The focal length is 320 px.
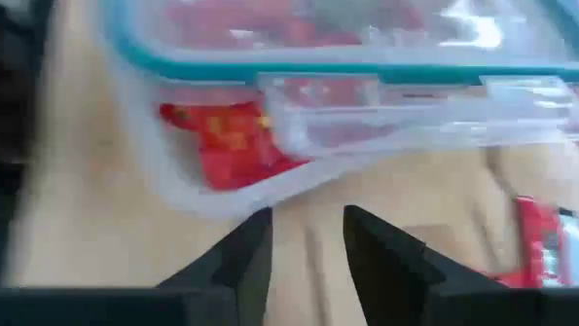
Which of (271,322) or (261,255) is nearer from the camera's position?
(261,255)

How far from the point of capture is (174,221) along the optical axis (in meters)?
0.151

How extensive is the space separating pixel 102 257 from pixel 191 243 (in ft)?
0.130

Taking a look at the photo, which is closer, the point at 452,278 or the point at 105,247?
the point at 452,278

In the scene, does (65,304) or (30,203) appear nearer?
(65,304)

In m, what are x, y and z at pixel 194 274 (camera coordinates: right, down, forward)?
(-0.018, 0.022, 0.060)

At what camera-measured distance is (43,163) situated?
0.154m

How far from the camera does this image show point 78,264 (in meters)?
0.139

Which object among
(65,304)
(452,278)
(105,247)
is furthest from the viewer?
(105,247)

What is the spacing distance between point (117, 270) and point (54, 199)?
47 millimetres

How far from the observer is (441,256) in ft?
0.230

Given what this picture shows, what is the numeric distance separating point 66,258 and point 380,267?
13.9 cm

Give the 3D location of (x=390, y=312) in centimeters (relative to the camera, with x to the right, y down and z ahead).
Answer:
(2.4, 3.5, 7.3)

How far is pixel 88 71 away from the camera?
0.180 m

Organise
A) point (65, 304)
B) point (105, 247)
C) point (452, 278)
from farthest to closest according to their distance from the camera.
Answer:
point (105, 247)
point (452, 278)
point (65, 304)

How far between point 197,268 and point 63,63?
181mm

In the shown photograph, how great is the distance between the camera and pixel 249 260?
6.6 centimetres

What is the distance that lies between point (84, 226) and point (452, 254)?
0.619ft

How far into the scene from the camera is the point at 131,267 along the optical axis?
5.60 inches

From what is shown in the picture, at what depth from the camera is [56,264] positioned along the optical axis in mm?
137

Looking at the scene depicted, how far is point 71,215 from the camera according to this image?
0.146 metres

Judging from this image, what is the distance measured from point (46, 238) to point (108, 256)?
1.14 inches

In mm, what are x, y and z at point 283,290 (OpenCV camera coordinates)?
(-3, 62, 153)
